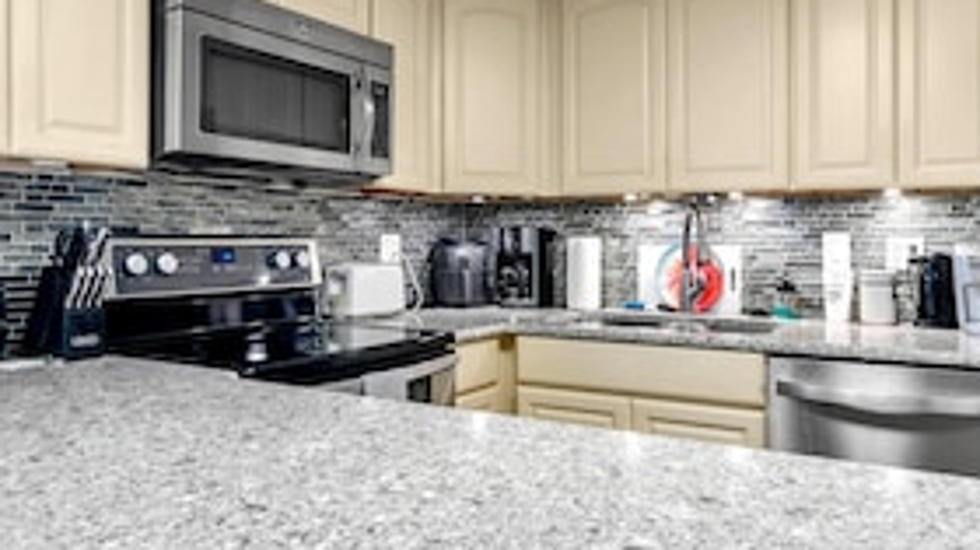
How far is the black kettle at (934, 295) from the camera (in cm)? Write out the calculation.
Edge pixels: (933, 252), (939, 328)
Real span ~ 25.0 cm
Span in the image = sqrt((939 - 933)**2 + (328 - 252)**2) = 76 px
Focal length ~ 850 px
Distance from the camera = focal length * real span / span in the image = 850 * 25.0 / 76 = 279.6 cm
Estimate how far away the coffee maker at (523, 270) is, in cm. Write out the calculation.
Edge pixels: (527, 222), (527, 306)
Real span ~ 34.7 cm
Span in the image = 306 - 222 = 84 px
Distance from the camera = focal length * real span / span in the image = 850 * 34.7 / 84 = 351.1 cm
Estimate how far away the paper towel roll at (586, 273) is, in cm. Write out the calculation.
Edge pixels: (585, 235), (584, 312)
Real span ~ 31.0 cm
Span in the image = sqrt((585 - 584)**2 + (312 - 235)**2) = 77 px
Distance from the camera = focal length * real span / span in the image = 850 * 31.0 / 77 = 342.2 cm
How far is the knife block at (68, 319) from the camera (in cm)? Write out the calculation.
Edge pixels: (64, 267), (64, 359)
Real span ~ 21.7 cm
Span in the image = 359 - 267 = 92 px
Distance from the camera = focal length * real span / span in the image = 850 * 21.7 / 92 = 200.5 cm
